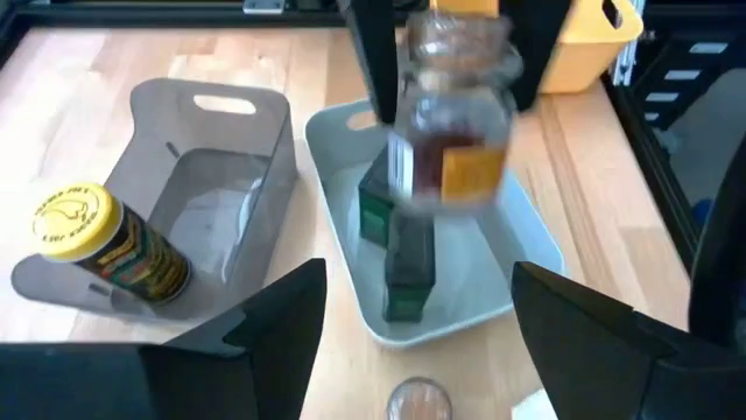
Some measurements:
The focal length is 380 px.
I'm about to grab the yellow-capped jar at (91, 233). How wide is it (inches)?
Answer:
Approx. 1.8 in
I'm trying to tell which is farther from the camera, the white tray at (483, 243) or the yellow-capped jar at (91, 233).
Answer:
The white tray
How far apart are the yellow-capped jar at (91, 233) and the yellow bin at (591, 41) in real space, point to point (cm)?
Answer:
Approx. 43.8 cm
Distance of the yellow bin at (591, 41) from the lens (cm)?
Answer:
Approx. 36.2 cm
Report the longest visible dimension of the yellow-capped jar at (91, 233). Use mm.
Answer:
Approx. 117 mm
